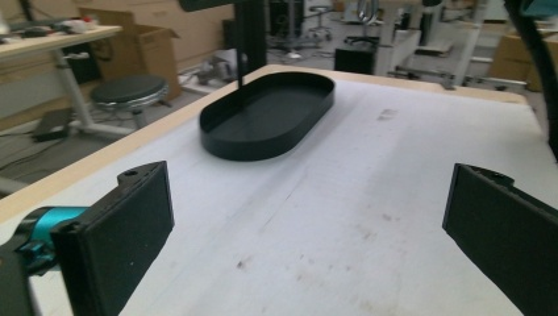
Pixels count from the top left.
[request] In this picture, how far from the camera is the spot at (315, 146) in metres?
[reply] Approx. 0.39 metres.
[request] The spot at (503, 71) and the spot at (275, 94): which one is nearer to the camera?
[reply] The spot at (275, 94).
[request] What's the extra depth of the spot at (171, 50) beyond the spot at (42, 38) in metres?
[reply] Approx. 0.91 metres.
[request] Looking at this photo, what's the depth of the spot at (419, 249) in metres?
[reply] Approx. 0.25 metres.
[request] what's the real distance the spot at (419, 249) to the spot at (171, 50)
(Unit: metres)
[reply] Approx. 2.26 metres.
